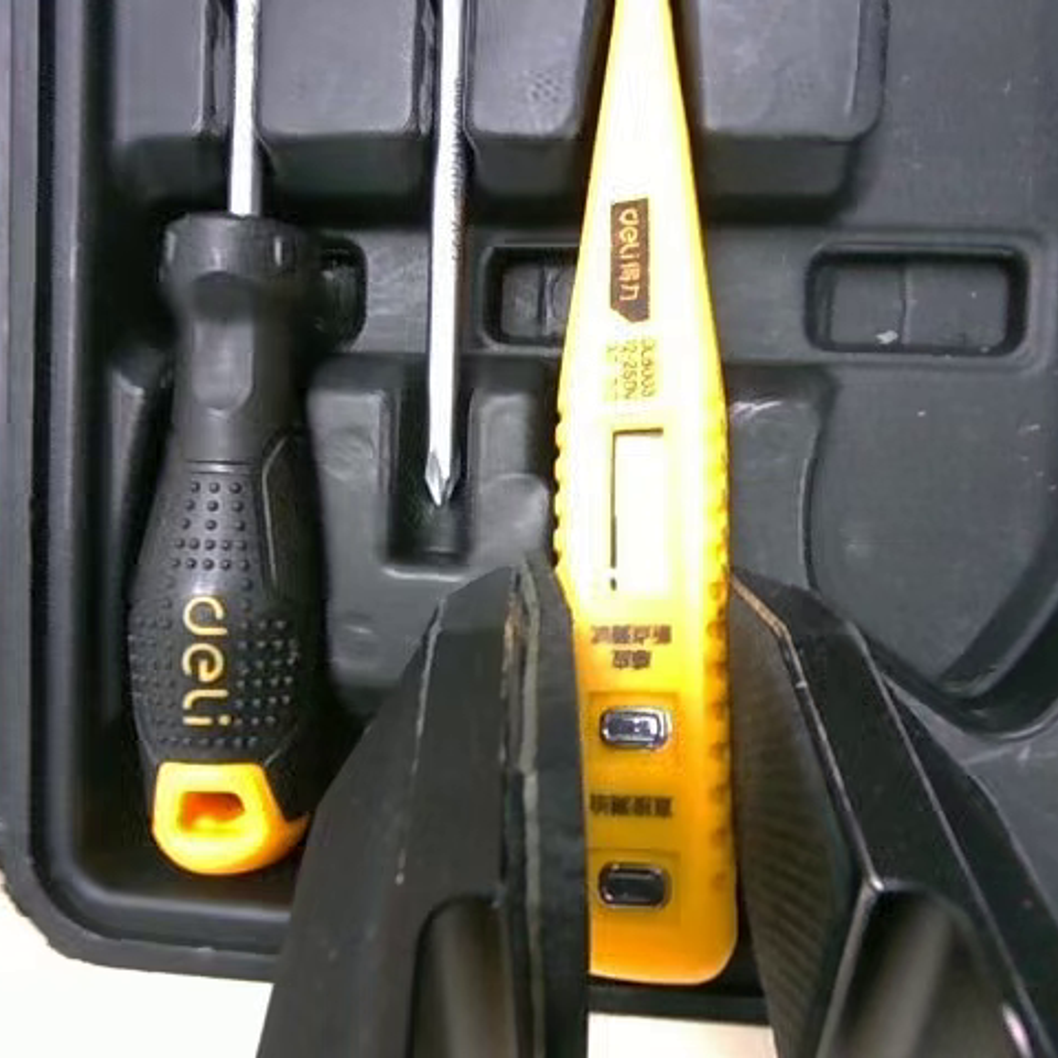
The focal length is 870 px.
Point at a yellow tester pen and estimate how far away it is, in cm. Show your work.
Pixel: (624, 331)
Opposite edges: (555, 494), (729, 491)
Apparent size = sqrt((729 - 555)**2 + (494 - 491)**2) = 174 px
Real size ~ 1.9 cm
Distance from the camera = focal length * real size / apparent size = 870 * 1.9 / 174 = 9.5 cm
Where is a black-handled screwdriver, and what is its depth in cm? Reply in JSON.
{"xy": [230, 640], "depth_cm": 10.2}
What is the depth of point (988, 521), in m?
0.109
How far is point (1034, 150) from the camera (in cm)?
10.5
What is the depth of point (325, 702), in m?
0.110
